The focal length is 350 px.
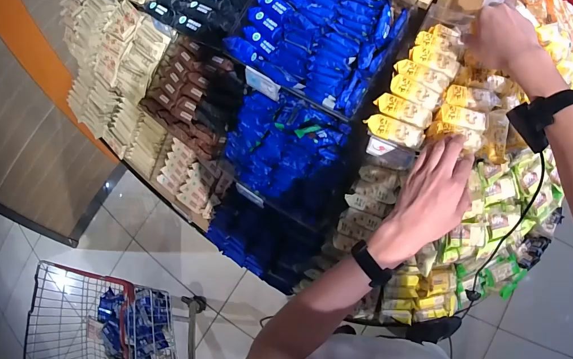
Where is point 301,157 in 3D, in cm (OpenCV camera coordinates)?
(3.2, -4.8, 75.6)

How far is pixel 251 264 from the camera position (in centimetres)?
93.7

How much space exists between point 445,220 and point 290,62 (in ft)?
1.256

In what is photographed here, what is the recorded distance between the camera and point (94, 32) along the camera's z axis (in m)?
0.912

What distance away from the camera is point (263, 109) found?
772 millimetres

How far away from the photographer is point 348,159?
717 mm

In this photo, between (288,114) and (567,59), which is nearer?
(567,59)

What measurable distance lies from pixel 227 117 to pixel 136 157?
0.490 m

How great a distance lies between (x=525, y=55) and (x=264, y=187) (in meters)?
0.606

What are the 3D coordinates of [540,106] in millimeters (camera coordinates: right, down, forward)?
(286, -79, 312)

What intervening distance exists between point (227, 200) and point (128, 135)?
0.471 meters

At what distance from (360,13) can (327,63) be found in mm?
107

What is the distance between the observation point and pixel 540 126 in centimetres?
32.5

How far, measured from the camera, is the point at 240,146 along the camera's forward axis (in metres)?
0.806

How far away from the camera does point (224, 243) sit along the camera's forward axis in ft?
3.181

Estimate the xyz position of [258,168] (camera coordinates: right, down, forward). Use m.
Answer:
(-0.065, -0.025, 0.802)

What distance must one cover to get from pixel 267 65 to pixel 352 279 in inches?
15.68

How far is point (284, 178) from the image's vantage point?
78.3cm

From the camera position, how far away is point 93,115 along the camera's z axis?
115.2 centimetres
